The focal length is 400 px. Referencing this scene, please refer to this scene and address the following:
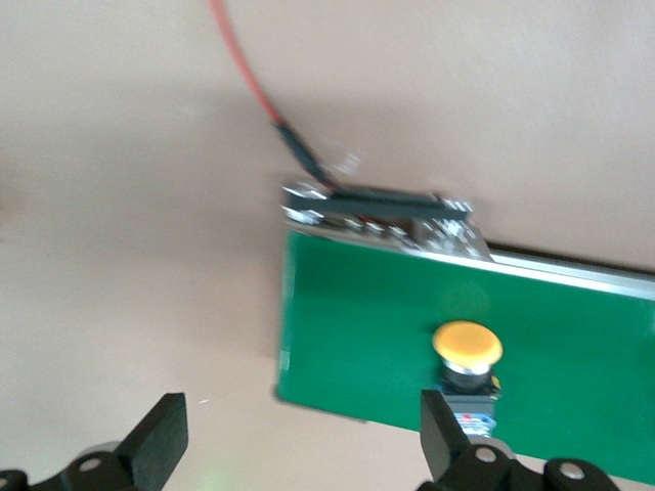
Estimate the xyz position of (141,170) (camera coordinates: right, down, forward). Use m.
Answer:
(-0.162, -0.069, 0.338)

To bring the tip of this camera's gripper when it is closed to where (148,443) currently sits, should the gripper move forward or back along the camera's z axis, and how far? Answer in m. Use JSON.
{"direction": "back", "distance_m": 0.046}

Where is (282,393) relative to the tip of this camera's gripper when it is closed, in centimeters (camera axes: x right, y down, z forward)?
(-2.8, 5.4, 15.6)

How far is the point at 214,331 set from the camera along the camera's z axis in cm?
39.5

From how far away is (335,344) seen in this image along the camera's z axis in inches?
11.48

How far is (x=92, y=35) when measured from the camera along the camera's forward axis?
30.0cm

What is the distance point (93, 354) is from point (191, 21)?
361mm

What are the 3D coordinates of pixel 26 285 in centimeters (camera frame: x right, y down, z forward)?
(-32.2, 3.8, 41.5)

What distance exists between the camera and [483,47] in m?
0.258

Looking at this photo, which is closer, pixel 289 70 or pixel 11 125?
pixel 289 70

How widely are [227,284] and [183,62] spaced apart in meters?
0.189

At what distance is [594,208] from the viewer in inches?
11.22

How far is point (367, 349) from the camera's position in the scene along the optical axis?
0.287 meters

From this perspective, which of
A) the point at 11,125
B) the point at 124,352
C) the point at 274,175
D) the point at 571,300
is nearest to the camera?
the point at 571,300

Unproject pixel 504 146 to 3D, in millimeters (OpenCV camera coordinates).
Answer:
(123, -73, 280)

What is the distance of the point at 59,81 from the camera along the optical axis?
0.319 metres

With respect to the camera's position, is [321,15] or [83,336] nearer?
[321,15]

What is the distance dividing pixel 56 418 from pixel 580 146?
0.632 meters

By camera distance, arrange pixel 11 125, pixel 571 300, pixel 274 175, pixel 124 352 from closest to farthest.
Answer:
pixel 571 300
pixel 274 175
pixel 11 125
pixel 124 352

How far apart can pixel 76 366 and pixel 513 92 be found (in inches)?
20.25

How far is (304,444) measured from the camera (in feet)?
1.438

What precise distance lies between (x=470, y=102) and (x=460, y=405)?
20.6 centimetres

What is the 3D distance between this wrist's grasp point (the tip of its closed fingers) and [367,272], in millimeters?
114

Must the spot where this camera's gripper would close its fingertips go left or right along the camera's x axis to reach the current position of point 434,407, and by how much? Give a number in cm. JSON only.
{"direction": "right", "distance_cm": 4.5}

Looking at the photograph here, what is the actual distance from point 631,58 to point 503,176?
10.0cm

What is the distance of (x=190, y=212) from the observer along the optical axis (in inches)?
13.65

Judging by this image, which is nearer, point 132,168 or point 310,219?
point 310,219
